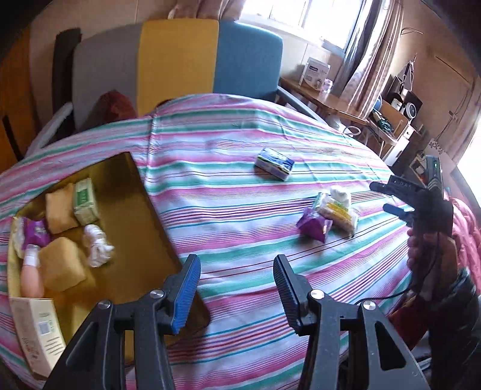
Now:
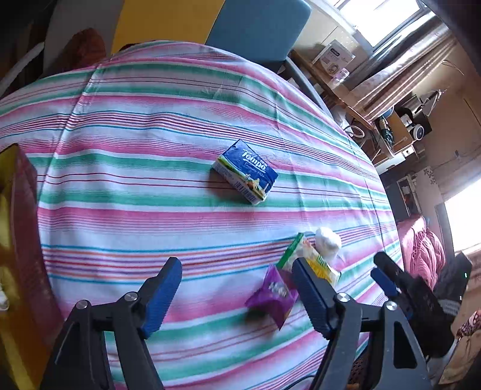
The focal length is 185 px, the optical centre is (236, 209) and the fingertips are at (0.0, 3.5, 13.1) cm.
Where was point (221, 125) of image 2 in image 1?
[251, 142]
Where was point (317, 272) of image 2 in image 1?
[337, 210]
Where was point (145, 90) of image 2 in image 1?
[196, 128]
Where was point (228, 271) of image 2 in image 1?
[279, 214]
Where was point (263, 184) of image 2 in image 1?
[286, 166]
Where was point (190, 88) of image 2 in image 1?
[225, 124]
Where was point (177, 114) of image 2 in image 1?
[223, 139]
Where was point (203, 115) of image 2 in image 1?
[238, 138]
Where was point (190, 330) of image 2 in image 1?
[264, 247]
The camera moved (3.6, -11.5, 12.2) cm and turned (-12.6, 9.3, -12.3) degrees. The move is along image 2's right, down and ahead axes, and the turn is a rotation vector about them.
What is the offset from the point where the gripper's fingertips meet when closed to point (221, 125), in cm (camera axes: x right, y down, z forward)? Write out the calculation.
Match in image 1: (251, 142)
Lens distortion: too large to triangulate
Estimated depth ≈ 25.7 cm
Right of the camera ≈ -2.3 cm
Down from the camera ≈ -12.7 cm
From the fingertips = (right, down, depth) − fingertips = (-2.3, -12.7, 25.7) − (0.0, 3.5, 13.1) = (-2.3, -16.2, 12.6) cm
Between the fingers? no
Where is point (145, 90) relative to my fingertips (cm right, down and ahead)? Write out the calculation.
Match in image 1: (196, 128)
Lens distortion: too large to triangulate
Estimated depth ≈ 21.2 cm
Right of the camera ≈ -13.7 cm
Down from the camera ≈ -18.1 cm
From the fingertips = (right, down, depth) − fingertips = (-13.7, -18.1, 21.2) − (0.0, 3.5, 13.1) = (-13.7, -21.6, 8.1) cm
Between the fingers? no
